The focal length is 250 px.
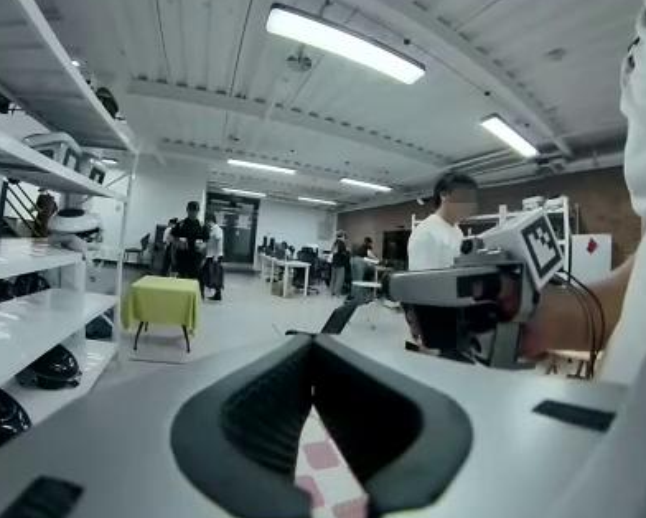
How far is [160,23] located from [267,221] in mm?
4012

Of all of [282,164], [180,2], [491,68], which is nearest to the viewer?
[180,2]

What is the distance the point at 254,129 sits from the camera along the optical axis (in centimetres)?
338.5

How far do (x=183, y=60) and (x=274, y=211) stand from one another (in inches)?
138.15

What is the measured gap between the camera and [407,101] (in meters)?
2.448

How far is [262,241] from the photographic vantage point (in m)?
5.163

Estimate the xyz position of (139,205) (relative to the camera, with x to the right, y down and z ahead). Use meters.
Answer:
(-3.820, -1.001, 4.314)

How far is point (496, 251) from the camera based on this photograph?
23.0cm

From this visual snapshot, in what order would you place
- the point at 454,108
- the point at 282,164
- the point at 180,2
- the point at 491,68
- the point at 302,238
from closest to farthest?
1. the point at 180,2
2. the point at 491,68
3. the point at 454,108
4. the point at 282,164
5. the point at 302,238

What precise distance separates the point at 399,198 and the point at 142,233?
5520 millimetres

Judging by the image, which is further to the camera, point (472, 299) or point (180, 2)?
point (180, 2)

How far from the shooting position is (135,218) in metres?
4.354

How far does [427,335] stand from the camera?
0.263 meters

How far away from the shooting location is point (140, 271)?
4378mm

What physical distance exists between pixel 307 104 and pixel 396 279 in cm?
309.7

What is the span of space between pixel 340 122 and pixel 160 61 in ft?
7.757

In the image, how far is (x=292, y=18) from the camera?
104.8 centimetres

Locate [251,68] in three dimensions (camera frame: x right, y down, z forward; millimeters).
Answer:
(-706, -1895, 1975)

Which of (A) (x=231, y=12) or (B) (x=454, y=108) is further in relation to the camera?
(B) (x=454, y=108)

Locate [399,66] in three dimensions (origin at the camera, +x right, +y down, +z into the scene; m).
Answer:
(0.584, -1.354, 1.434)

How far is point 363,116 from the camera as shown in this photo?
288.0cm

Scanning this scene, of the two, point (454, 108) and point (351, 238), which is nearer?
point (454, 108)

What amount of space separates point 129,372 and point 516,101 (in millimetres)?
4322
